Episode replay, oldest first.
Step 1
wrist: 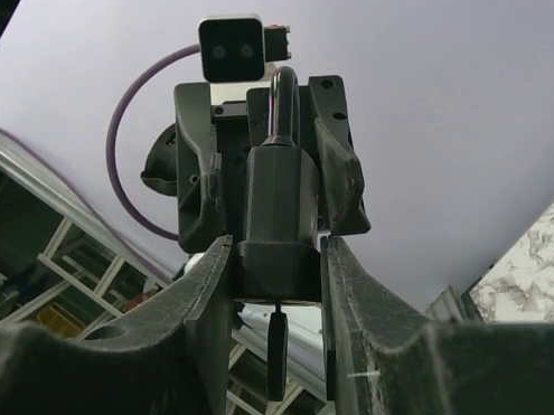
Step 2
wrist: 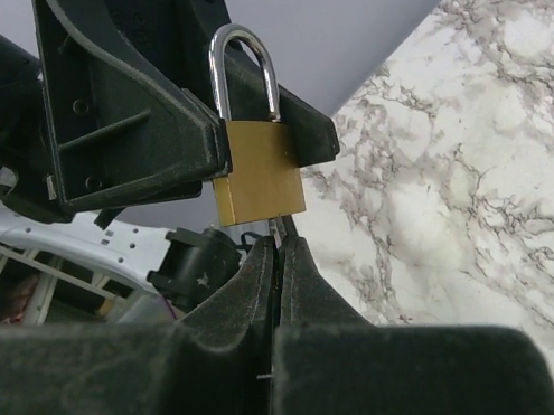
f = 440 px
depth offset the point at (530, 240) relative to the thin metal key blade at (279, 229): 187 millimetres
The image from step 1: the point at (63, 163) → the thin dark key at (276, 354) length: 801 millimetres
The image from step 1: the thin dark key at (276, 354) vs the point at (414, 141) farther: the point at (414, 141)
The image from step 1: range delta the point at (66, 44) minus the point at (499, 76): 104 millimetres
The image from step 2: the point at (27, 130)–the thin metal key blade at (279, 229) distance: 187 millimetres
